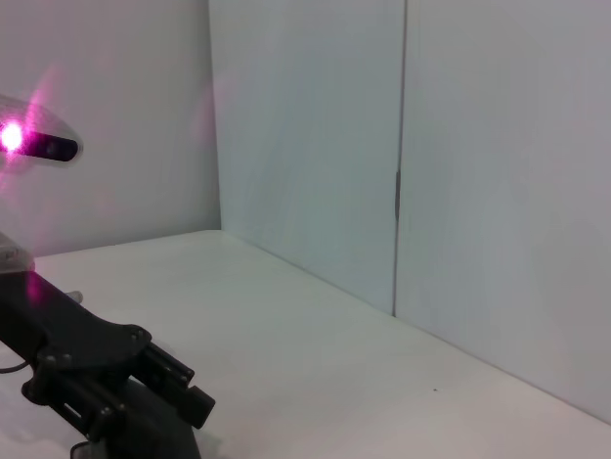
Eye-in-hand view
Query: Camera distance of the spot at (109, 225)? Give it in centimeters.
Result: 84.9cm
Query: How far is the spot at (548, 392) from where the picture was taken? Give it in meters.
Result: 0.479m
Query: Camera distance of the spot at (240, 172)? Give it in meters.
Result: 0.817m
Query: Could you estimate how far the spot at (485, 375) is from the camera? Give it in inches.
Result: 20.0in
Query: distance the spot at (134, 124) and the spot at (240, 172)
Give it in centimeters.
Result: 16.6cm
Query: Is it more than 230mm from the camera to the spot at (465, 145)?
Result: yes
